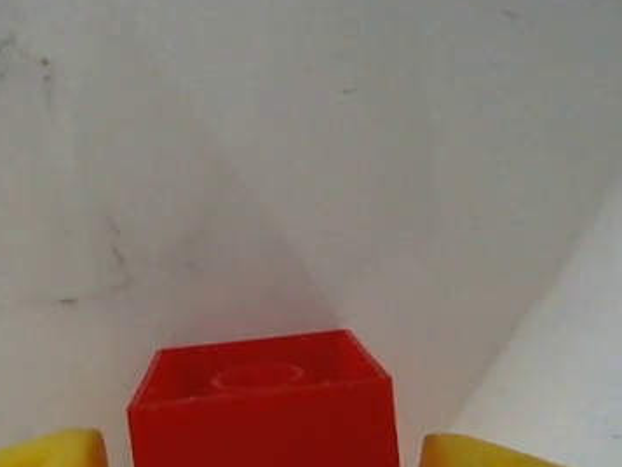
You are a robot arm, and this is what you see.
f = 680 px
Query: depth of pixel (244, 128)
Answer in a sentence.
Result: Seen from the camera, pixel (244, 128) lies at a depth of 109 mm.
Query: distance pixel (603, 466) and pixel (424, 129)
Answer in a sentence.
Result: Between pixel (603, 466) and pixel (424, 129), the distance is 64 mm.
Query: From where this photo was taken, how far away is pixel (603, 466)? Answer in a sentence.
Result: Seen from the camera, pixel (603, 466) lies at a depth of 118 mm.
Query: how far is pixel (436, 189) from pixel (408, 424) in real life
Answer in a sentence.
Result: The real-world distance between pixel (408, 424) and pixel (436, 189) is approximately 39 mm.
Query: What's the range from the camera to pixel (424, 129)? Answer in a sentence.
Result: Pixel (424, 129) has a depth from the camera of 112 mm.
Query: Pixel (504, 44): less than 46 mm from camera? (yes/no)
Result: no
